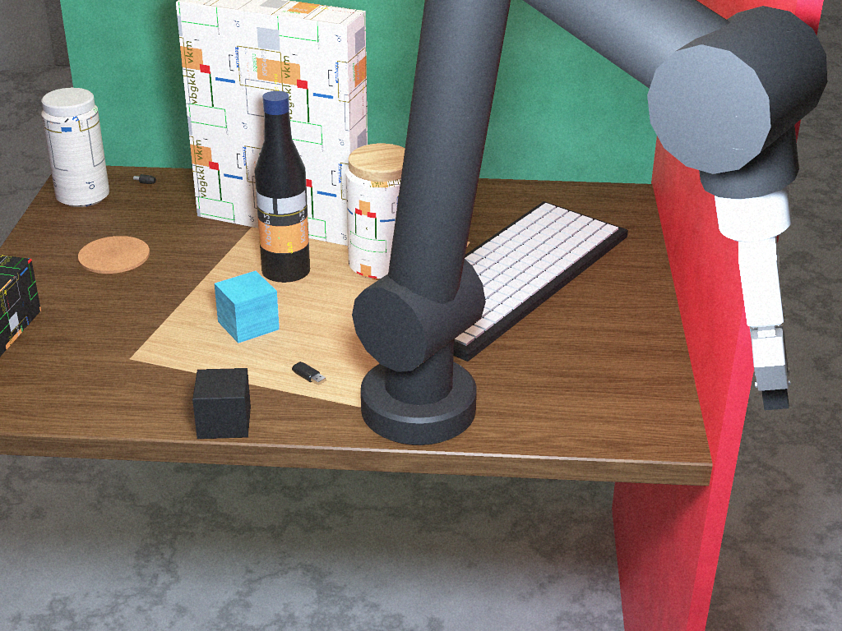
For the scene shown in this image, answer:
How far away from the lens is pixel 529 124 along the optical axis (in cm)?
186.5

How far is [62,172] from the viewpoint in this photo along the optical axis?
5.399 ft

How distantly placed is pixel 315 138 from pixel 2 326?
43.2cm

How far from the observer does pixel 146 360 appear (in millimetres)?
1376

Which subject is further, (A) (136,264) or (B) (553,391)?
(A) (136,264)

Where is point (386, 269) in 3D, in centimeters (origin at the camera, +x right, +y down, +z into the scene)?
(-4.1, -5.5, 150.9)

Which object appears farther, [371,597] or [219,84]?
[371,597]

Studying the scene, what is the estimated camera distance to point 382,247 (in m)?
1.492

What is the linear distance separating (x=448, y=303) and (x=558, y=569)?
2.954 feet

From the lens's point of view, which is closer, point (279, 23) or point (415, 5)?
point (279, 23)

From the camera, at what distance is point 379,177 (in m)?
1.445

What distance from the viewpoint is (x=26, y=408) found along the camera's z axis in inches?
51.22

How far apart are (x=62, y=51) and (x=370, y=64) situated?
85.46 inches

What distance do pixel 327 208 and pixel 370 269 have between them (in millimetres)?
117

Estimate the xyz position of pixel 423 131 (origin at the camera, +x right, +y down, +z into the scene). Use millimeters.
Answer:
(2, -160, 1080)

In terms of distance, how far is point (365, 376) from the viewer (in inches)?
51.05

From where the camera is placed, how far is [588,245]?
1567mm
